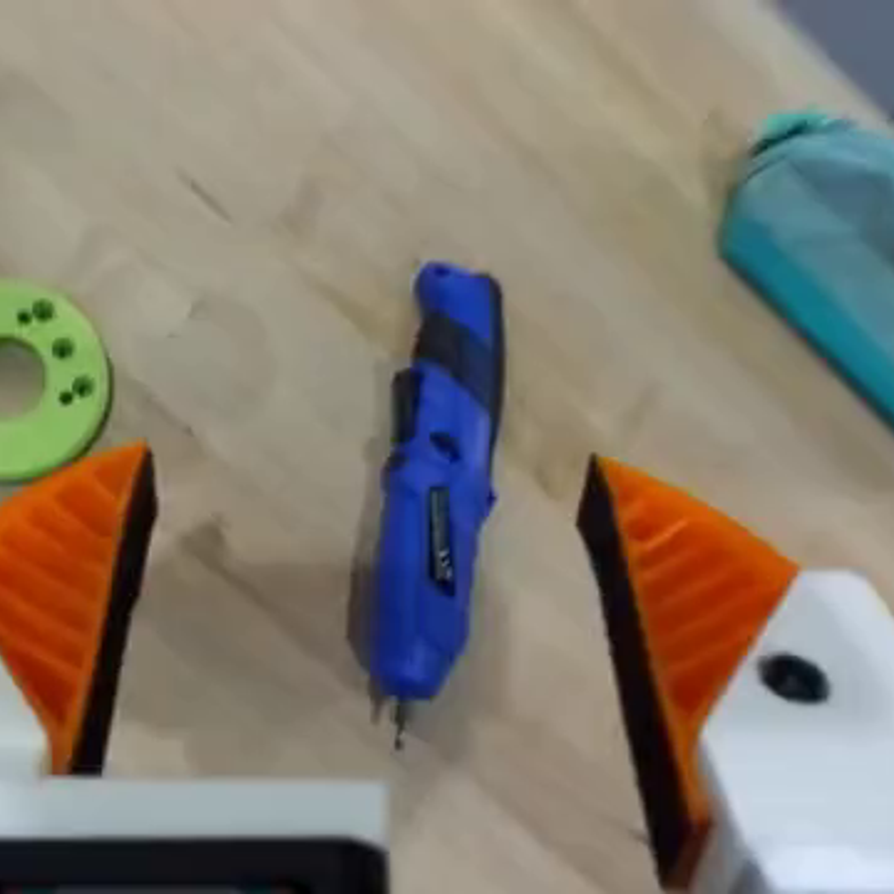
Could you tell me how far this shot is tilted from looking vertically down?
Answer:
20°
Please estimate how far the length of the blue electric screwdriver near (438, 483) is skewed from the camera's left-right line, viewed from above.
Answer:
84°
